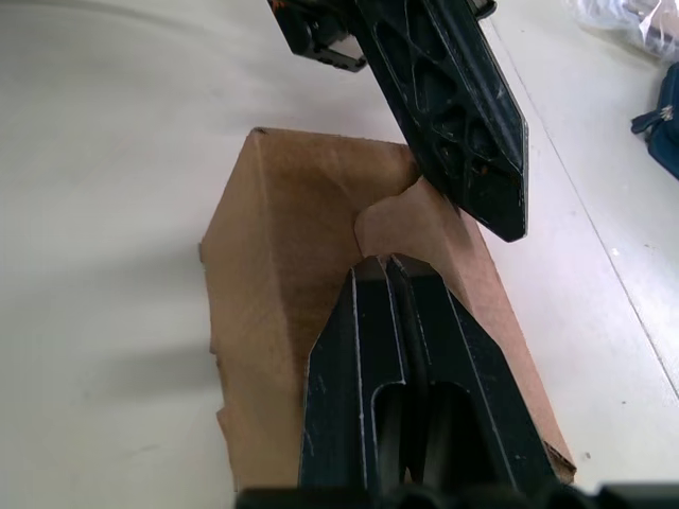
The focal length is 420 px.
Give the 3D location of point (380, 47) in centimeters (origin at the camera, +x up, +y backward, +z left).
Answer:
(5.5, -11.0, -1.1)

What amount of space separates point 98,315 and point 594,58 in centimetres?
41.0

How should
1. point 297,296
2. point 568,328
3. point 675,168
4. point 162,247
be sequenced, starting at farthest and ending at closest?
point 675,168, point 568,328, point 162,247, point 297,296

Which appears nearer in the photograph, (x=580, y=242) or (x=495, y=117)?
(x=495, y=117)

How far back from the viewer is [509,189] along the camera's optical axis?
0.106 meters

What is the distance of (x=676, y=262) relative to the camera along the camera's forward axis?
0.905 ft

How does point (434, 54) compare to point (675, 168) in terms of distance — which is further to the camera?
point (675, 168)

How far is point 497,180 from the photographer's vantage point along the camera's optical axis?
0.348 ft

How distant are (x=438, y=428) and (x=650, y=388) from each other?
0.716 feet

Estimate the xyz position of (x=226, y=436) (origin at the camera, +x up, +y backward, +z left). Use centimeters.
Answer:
(-5.4, -12.0, 3.3)

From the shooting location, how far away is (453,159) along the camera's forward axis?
0.363 ft

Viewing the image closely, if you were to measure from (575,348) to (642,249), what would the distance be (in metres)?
0.111

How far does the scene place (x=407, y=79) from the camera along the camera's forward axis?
0.109 m

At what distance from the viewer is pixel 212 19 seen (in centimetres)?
18.3

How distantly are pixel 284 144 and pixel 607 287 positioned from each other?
21.7cm

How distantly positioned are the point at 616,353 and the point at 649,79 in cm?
30.7

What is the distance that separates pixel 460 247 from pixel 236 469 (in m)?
0.087

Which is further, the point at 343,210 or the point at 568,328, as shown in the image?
the point at 568,328

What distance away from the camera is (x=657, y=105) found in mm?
356

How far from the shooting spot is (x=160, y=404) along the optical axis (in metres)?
0.117

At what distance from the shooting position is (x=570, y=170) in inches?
10.52

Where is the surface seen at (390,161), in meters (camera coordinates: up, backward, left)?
(0.026, -0.118, -0.015)

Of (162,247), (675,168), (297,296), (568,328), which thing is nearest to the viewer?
(297,296)
